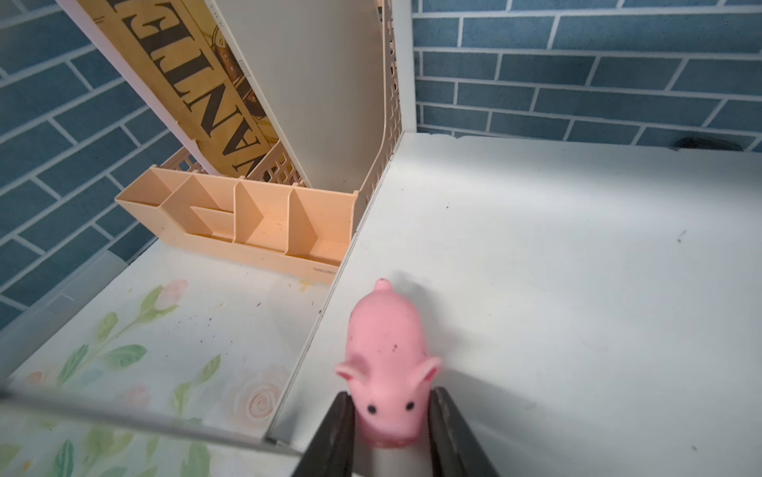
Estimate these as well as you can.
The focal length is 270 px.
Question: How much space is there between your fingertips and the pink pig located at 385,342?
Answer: It's 27 millimetres.

